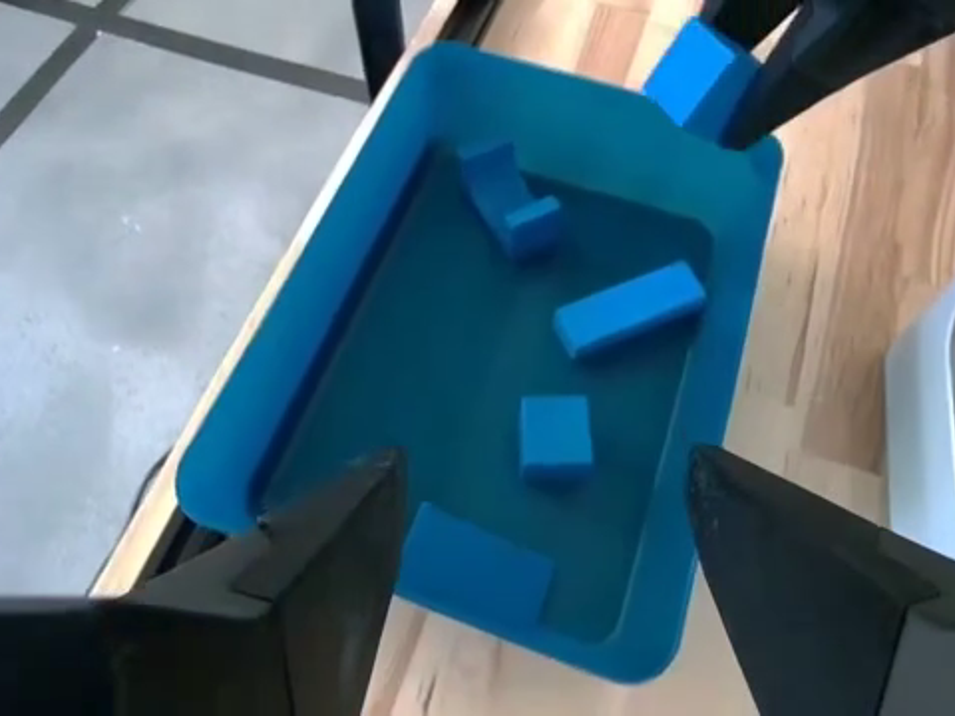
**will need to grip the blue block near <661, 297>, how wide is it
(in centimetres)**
2.5cm.

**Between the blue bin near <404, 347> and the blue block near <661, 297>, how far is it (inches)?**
5.1in.

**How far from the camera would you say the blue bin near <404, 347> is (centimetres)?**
32.5cm.

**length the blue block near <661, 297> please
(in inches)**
3.0in.

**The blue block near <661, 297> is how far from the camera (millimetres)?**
320mm.

